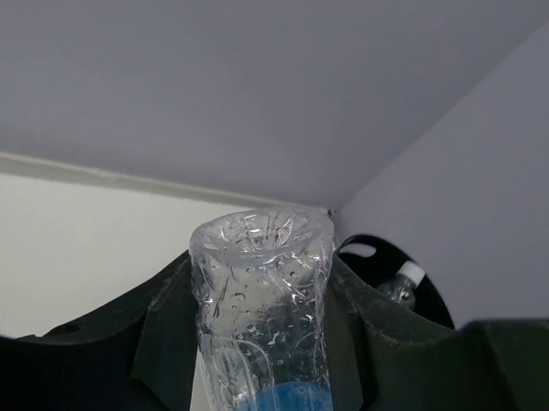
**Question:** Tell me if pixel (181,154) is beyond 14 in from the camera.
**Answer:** yep

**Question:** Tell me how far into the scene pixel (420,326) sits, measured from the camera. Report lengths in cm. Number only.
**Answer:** 7.4

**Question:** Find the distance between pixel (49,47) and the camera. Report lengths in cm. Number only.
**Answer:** 45.5

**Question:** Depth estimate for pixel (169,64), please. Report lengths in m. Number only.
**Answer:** 0.511

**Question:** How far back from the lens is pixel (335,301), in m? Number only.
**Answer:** 0.100

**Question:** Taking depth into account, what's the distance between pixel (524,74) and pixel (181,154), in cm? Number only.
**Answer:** 59.8

